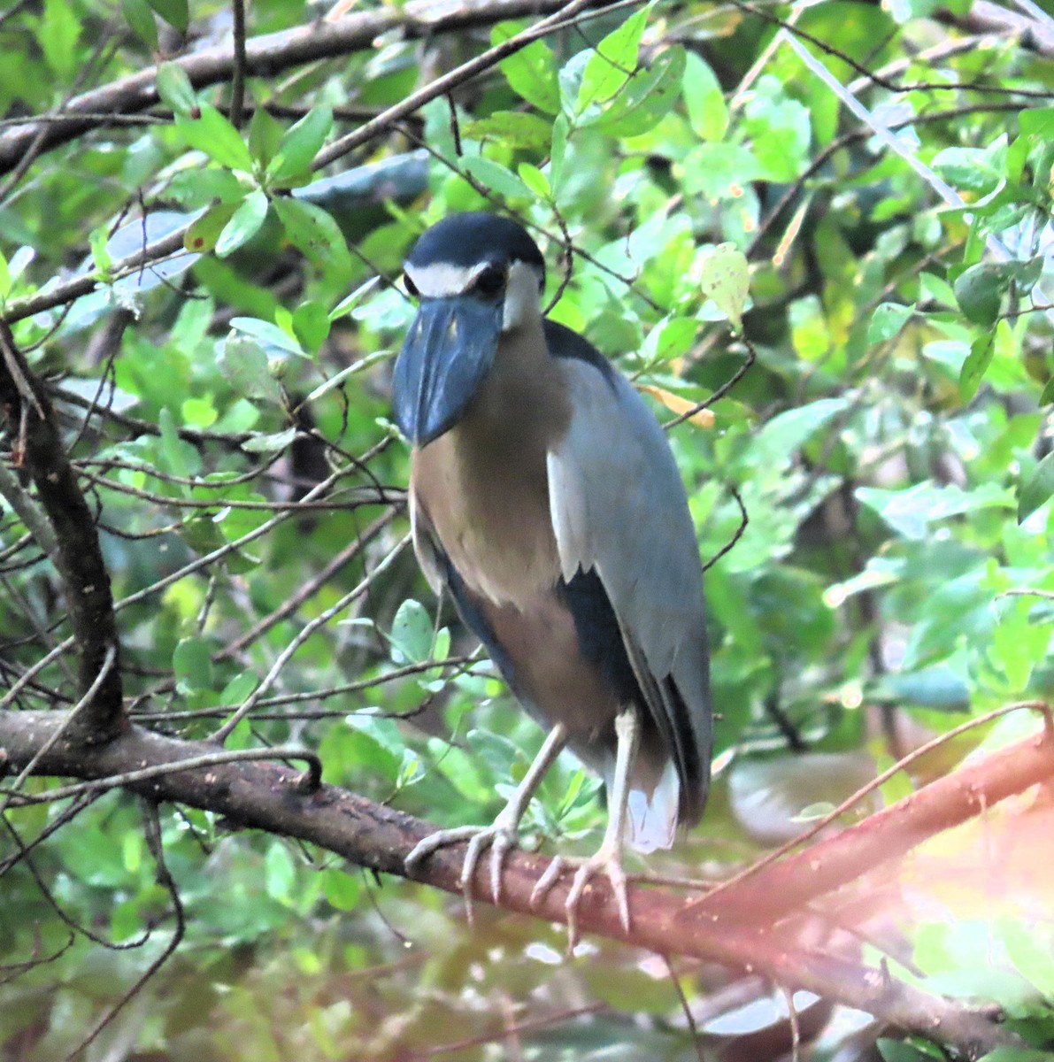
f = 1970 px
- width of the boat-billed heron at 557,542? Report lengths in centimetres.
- Looks like 14 cm.
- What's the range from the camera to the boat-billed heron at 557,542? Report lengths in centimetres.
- Its depth is about 103 cm.
